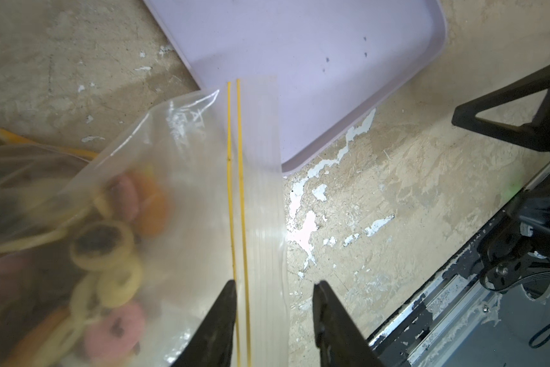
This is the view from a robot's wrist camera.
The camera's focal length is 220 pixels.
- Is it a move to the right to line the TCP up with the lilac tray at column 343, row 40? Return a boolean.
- true
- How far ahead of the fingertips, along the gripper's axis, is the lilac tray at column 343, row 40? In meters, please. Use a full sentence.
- Along the tool axis, the lilac tray at column 343, row 40 sits beyond the tool tip by 0.179 m.
